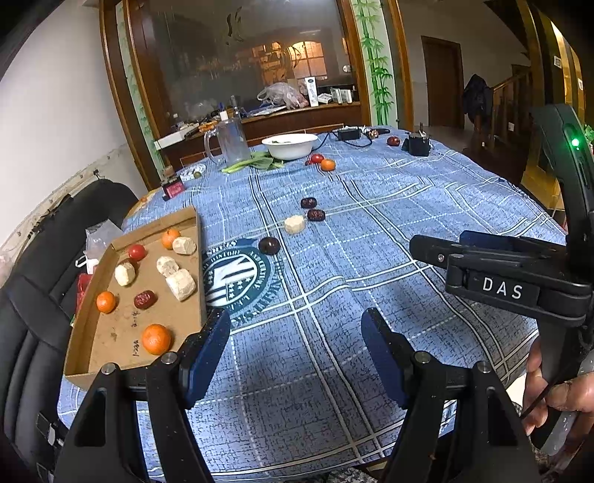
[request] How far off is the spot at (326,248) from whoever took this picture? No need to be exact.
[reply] Depth: 0.30 m.
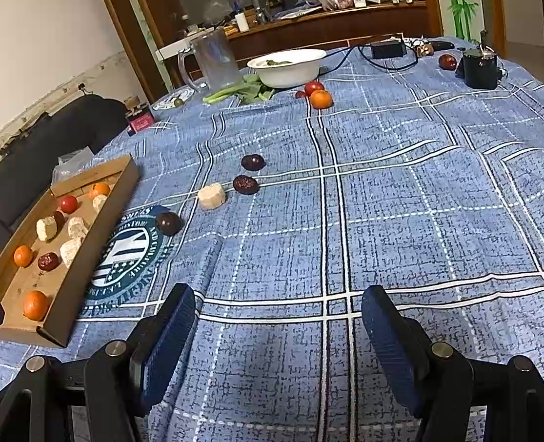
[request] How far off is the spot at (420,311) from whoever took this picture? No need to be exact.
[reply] Depth: 0.16 m.
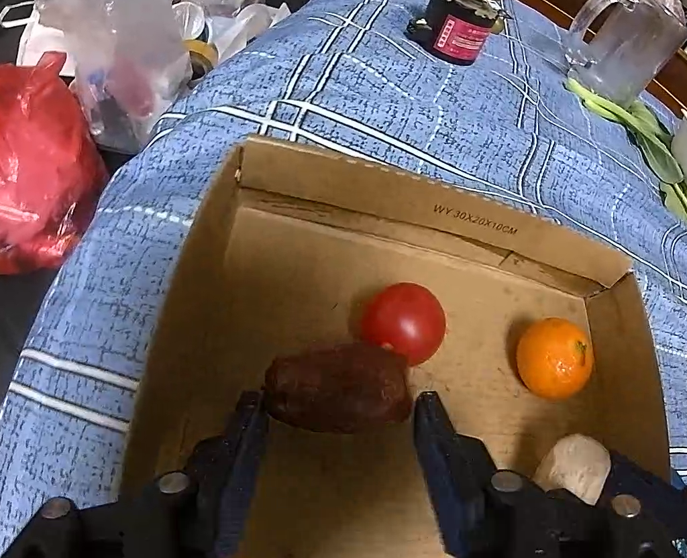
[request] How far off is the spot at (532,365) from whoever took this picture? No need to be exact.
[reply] Depth: 0.16 m.
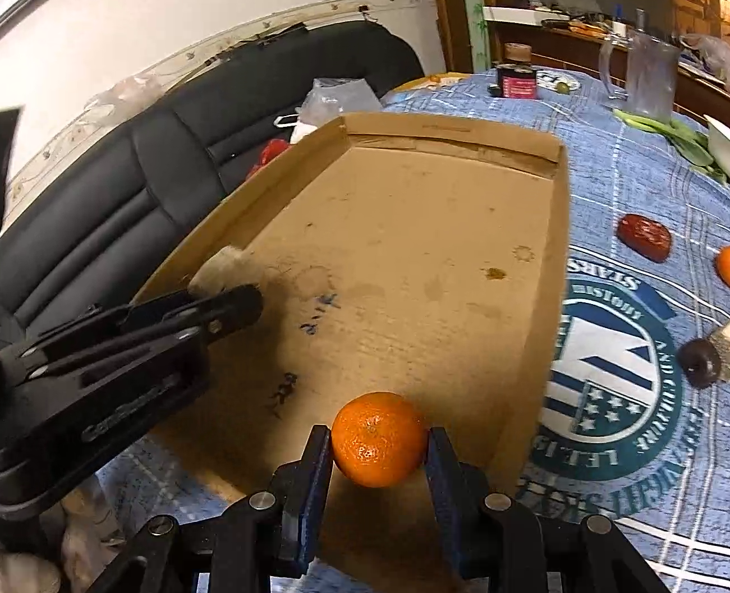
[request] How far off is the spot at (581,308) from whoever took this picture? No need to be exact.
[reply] Depth: 0.17 m.
